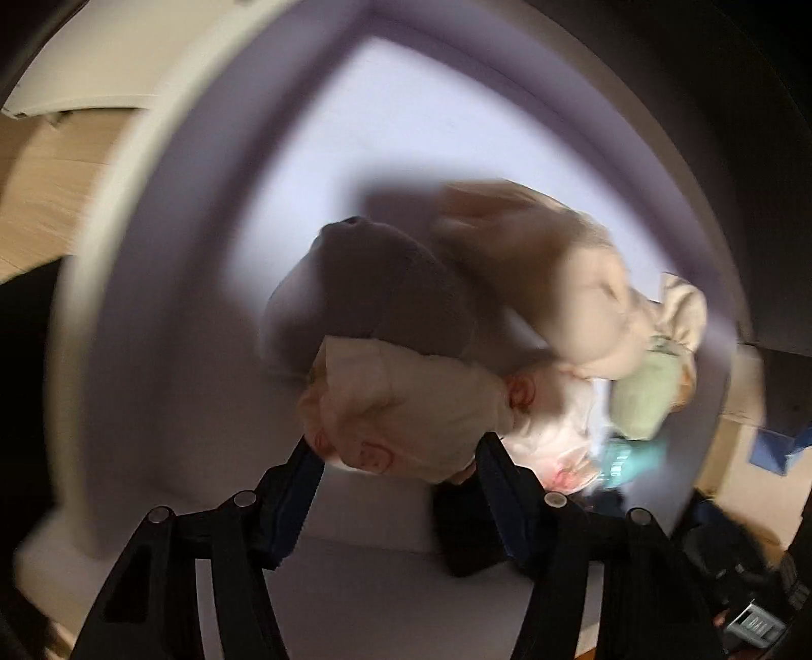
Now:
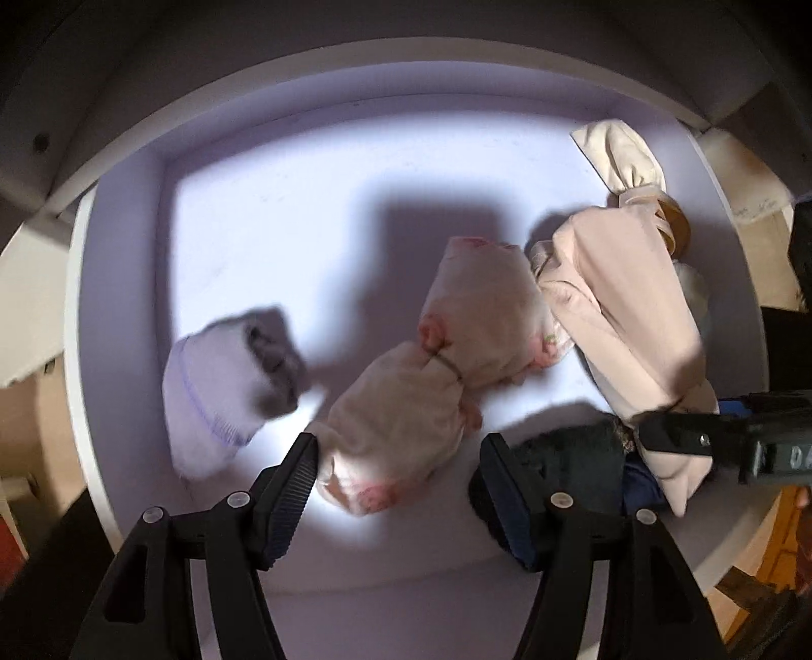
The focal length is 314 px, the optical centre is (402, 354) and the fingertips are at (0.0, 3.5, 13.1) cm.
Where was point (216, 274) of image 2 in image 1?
[360, 147]
